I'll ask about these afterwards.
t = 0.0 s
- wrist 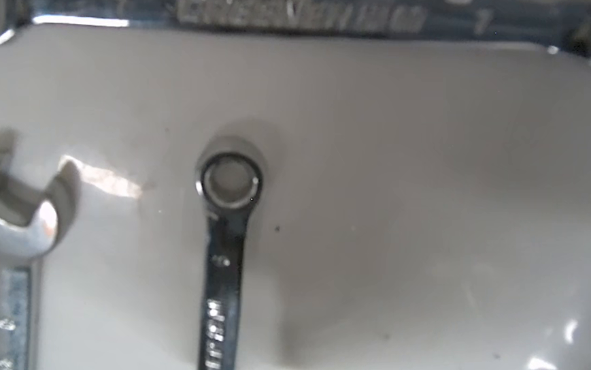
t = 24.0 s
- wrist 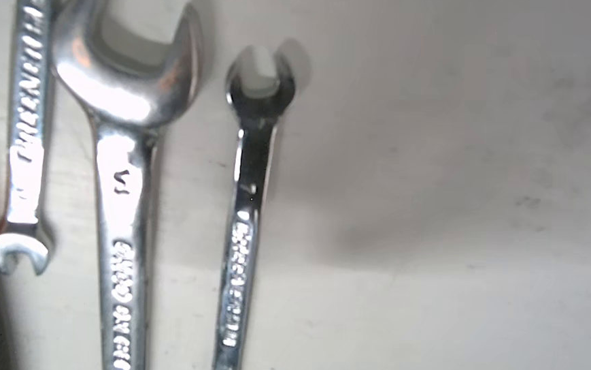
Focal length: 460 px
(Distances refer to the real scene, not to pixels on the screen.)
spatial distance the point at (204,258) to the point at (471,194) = 2.6 inches.
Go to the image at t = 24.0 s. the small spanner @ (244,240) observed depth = 4.4 inches.
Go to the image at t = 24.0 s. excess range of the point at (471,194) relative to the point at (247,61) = 0.9 inches.
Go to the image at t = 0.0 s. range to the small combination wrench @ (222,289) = 3.8 inches.
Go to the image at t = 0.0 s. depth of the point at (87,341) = 4.0 inches.
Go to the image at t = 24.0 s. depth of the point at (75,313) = 4.6 inches.
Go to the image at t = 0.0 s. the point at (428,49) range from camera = 3.0 inches.
